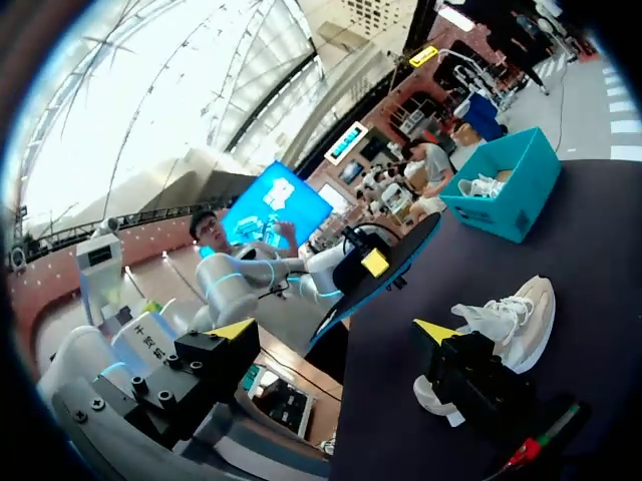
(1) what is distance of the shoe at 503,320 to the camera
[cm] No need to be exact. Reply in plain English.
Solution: From the viewpoint of this photo, the shoe at 503,320 is 21 cm away.
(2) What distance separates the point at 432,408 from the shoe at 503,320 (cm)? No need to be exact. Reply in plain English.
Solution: Between the point at 432,408 and the shoe at 503,320, the distance is 16 cm.
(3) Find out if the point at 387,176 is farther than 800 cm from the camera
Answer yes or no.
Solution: no
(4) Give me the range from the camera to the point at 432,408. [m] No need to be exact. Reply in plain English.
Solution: From where the picture was taken, the point at 432,408 is about 0.21 m away.
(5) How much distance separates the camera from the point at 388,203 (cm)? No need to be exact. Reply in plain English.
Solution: The range from the camera to the point at 388,203 is 408 cm.
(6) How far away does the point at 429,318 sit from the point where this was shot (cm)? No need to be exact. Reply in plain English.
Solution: The point at 429,318 sits 51 cm from the camera.
